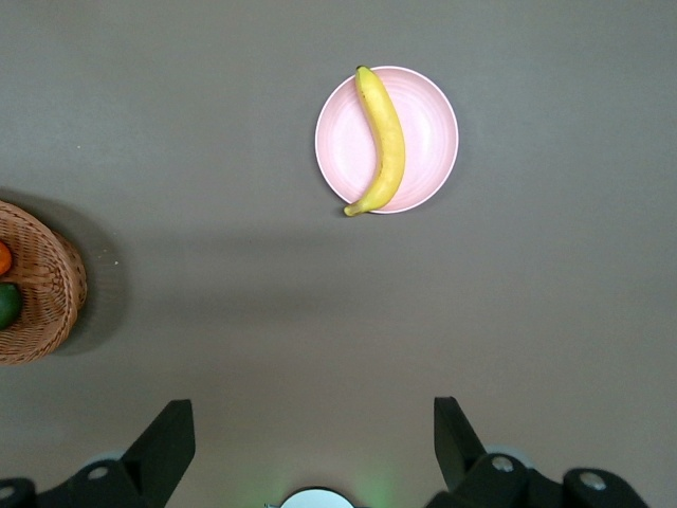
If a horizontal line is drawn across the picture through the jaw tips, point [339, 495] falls below it.
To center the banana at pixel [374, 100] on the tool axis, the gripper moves 5.8 centimetres to the right and 21.6 centimetres up.
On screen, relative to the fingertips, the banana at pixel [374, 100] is higher.
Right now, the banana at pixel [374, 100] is 44.9 centimetres from the gripper tips.
